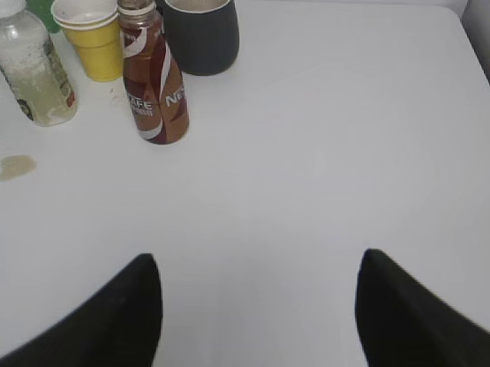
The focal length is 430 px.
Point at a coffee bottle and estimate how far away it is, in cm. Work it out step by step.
Pixel: (154, 80)
Opposite edges: (123, 75), (177, 66)
Size in the image = √((177 − 123)² + (75 − 66)²) = 55 px
Real size ≈ 5.1 cm
Depth = focal length × real size / size in the image = 430 × 5.1 / 55 = 39.9 cm
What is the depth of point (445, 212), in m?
0.414
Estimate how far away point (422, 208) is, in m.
0.416
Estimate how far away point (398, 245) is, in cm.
39.1
